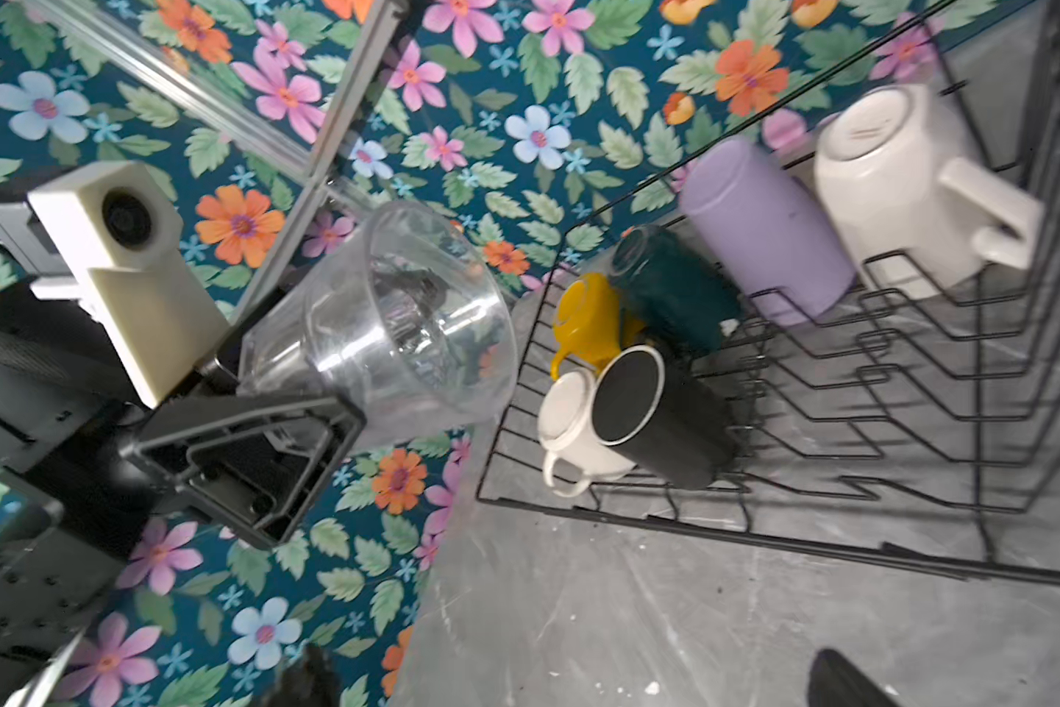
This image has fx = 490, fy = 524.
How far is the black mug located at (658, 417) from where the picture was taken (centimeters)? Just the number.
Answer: 35.5
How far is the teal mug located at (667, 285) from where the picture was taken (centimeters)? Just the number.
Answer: 41.9
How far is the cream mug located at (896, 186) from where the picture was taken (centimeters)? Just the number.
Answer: 27.7
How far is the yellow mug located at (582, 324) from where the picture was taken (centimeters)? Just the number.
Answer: 48.9
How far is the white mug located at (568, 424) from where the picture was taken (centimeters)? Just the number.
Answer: 45.3
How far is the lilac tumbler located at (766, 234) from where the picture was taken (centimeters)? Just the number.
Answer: 34.7
